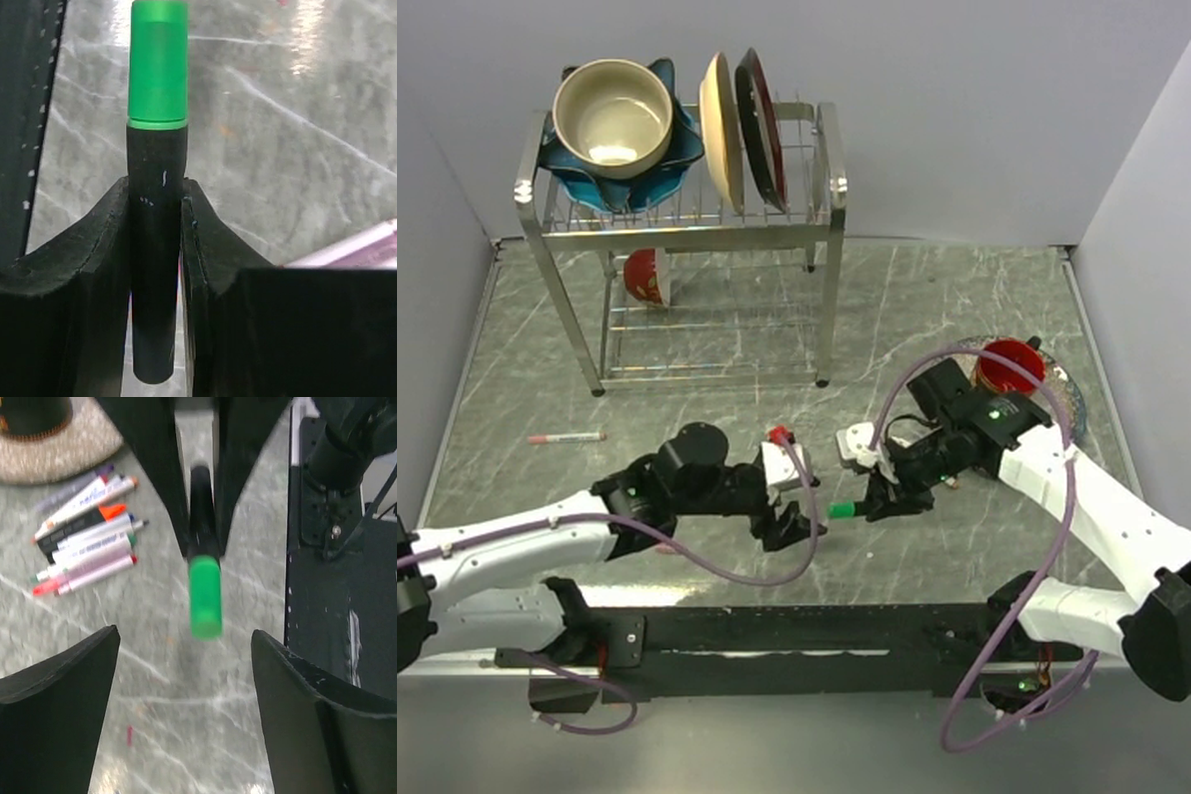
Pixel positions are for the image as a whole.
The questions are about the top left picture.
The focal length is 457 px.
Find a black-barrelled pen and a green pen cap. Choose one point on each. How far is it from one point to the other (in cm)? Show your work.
Black-barrelled pen: at (153, 251), depth ≈ 11.8 cm
Green pen cap: at (159, 66), depth ≈ 11.3 cm
Gap across the image ≈ 4.7 cm
Depth gap = 11.8 − 11.3 = 0.5 cm
Total distance = √(gap across the image² + depth gap²) = √(4.7² + 0.5²) = 4.7 cm
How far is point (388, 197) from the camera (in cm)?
27.0
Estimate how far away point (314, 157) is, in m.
0.273
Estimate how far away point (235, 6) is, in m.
0.274
